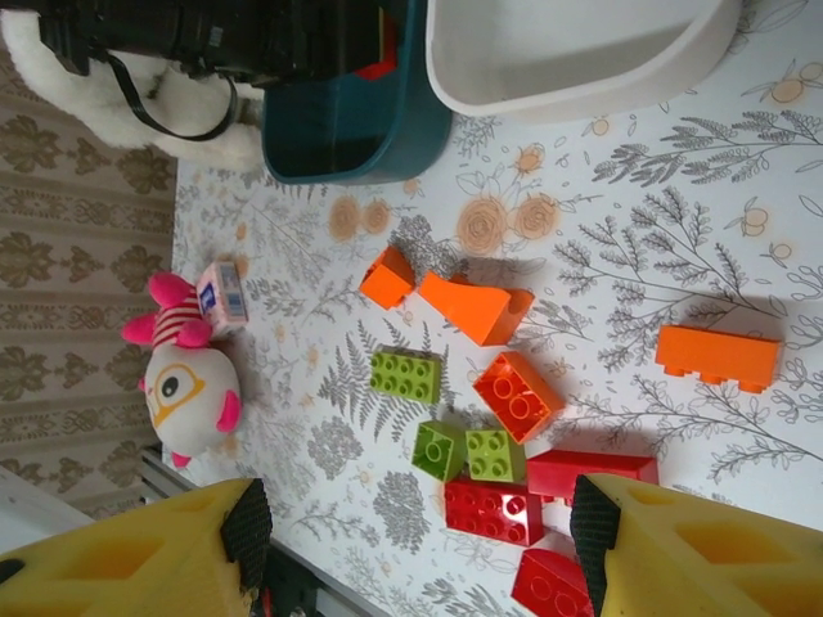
Which way does the orange lego located at x=722, y=356 travel if it's shoved inward, toward the photo's middle, right or left?
Answer: left
With left and right reversed by mistake, which of the red lego located at x=498, y=510 or the orange lego located at x=722, y=356 would be picked as 'the one on the right'?
Answer: the red lego
If you read the image row by row starting at the top edge, which of the orange lego located at x=722, y=356 or the red lego located at x=498, y=510 comes up first?
Answer: the orange lego
